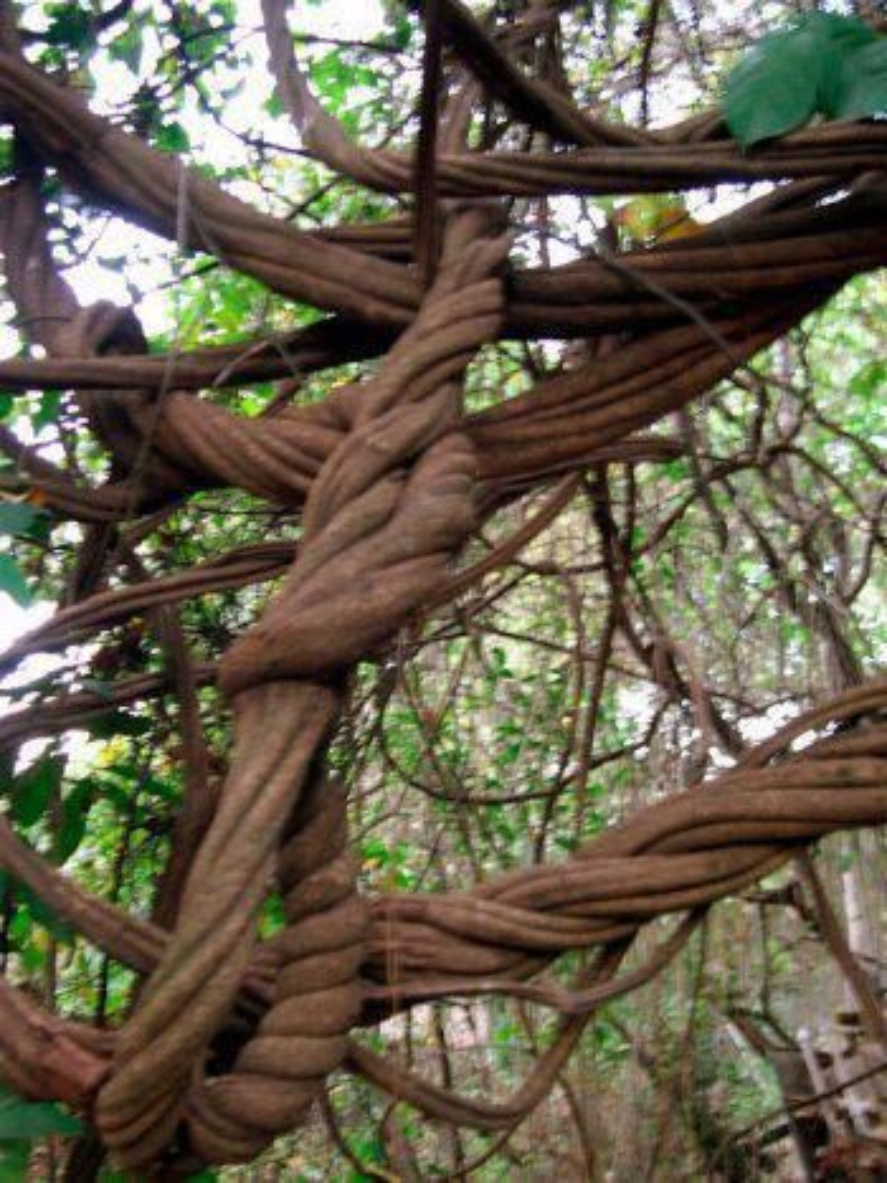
Input: At what distance from the camera does the curved vine loop at x=287, y=733 appear?
Output: 151 cm
Input: At what distance from the camera does the green leaf at x=774, y=87 appear?
Output: 164 cm
Input: At what distance from the camera does pixel x=267, y=956 appear?
Output: 154 cm
